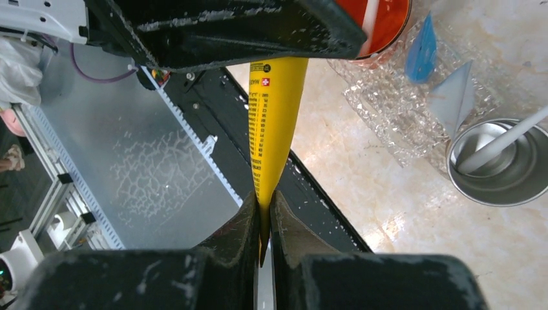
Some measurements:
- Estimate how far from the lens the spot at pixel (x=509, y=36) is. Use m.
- 0.285 meters
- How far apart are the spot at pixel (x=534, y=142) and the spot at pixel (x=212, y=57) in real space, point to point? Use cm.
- 29.3 centimeters
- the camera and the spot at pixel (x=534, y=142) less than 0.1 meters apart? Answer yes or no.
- No
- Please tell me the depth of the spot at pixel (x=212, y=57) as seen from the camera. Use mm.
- 109 millimeters
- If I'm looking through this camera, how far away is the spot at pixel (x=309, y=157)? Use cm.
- 40.7 centimeters
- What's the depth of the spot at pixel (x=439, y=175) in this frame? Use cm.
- 33.4 centimeters
